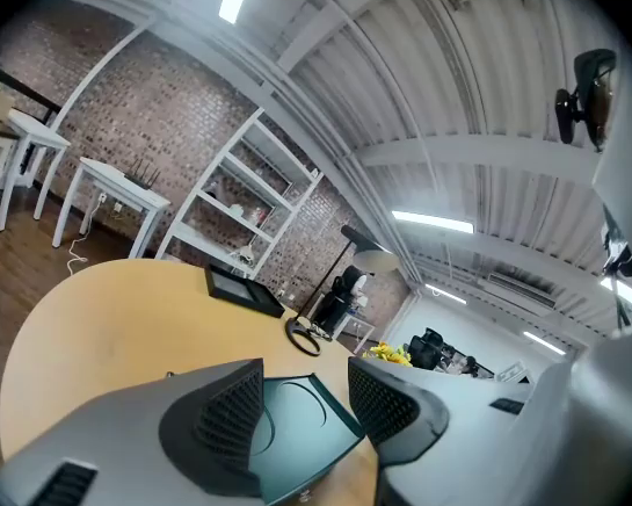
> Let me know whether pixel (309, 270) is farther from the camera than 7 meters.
no
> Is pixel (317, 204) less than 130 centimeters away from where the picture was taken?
no
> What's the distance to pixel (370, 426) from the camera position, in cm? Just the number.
7.1
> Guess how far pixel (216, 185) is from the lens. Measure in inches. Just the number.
74.3
